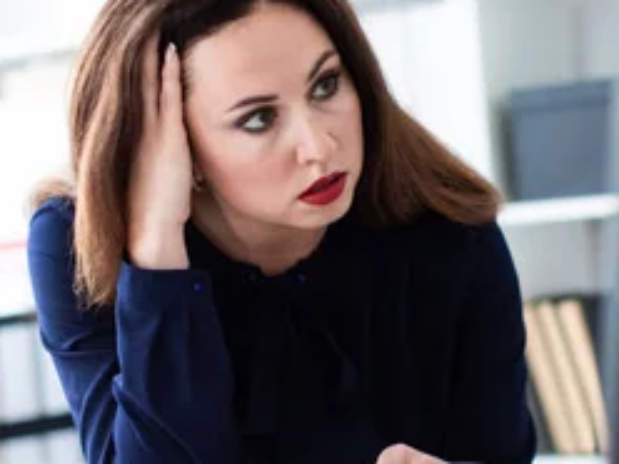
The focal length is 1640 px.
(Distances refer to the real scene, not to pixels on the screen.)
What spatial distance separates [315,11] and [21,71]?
68.5 inches

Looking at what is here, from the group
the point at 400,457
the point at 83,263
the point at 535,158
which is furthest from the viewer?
the point at 535,158

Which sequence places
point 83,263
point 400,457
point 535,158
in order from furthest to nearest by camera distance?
1. point 535,158
2. point 83,263
3. point 400,457

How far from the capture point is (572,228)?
2636 mm

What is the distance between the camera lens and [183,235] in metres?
1.59

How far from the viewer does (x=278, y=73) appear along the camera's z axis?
1519 millimetres

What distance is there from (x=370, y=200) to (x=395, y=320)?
5.2 inches

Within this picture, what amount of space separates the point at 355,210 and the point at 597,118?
84 cm

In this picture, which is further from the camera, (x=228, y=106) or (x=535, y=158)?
(x=535, y=158)

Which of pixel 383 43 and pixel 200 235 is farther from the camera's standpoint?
pixel 383 43

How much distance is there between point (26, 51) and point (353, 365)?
1672 mm

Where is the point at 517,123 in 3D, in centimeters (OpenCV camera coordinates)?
(32, -17, 253)

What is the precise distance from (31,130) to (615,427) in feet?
7.90

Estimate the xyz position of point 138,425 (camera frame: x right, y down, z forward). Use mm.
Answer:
(-153, 173, 1473)

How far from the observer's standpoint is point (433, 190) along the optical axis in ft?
5.53

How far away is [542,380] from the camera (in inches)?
97.3

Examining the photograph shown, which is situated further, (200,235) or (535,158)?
(535,158)

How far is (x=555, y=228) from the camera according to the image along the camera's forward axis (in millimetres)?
2614

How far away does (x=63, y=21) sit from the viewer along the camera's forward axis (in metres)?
3.34

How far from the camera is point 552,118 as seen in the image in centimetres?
249

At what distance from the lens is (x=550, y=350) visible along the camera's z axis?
2.46m

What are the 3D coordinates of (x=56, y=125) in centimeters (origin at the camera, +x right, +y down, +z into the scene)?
(-46, -19, 301)

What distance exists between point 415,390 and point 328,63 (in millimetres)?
343
